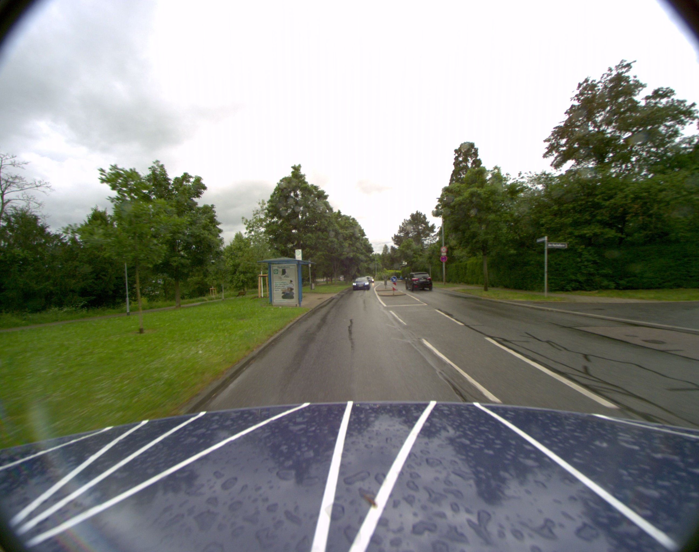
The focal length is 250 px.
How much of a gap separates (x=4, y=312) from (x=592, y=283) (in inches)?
1445

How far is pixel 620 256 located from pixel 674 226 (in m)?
2.06

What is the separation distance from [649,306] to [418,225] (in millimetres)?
36882

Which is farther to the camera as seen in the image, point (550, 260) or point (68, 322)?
point (68, 322)

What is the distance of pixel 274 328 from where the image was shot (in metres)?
7.46

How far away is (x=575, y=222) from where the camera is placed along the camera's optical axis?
13343mm

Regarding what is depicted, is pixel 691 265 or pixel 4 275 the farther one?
pixel 4 275

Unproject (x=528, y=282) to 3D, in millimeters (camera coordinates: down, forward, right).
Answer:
(260, 15405, 11166)

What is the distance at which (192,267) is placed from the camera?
1855cm

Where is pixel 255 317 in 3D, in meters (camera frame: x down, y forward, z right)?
(1.49, 9.35, -3.64)

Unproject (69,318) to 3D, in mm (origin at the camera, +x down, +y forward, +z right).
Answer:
(2721, 16611, -19030)

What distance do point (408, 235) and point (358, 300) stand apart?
3467 centimetres

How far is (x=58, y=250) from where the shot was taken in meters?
18.0

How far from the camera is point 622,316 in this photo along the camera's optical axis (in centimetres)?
780

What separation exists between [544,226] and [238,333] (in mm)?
16787

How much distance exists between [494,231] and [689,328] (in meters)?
8.47

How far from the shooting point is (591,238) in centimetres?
1284

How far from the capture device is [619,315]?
800 cm

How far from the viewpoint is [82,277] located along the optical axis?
18359 millimetres

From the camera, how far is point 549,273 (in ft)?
44.8

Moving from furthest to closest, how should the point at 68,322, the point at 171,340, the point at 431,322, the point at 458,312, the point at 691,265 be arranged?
the point at 68,322 > the point at 691,265 > the point at 458,312 > the point at 431,322 > the point at 171,340

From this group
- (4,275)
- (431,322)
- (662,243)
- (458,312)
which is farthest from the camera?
(4,275)
